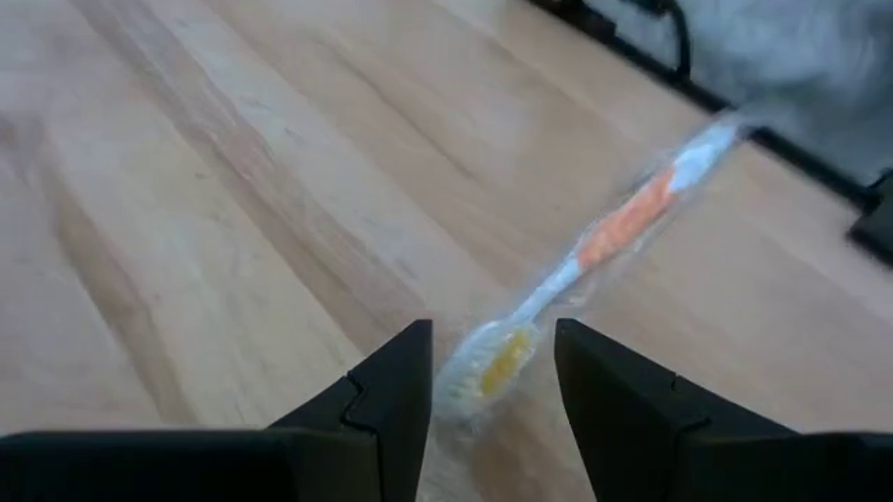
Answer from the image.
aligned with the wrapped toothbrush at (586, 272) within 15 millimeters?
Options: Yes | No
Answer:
No
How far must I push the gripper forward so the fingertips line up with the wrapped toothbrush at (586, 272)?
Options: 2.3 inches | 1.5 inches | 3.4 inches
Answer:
1.5 inches
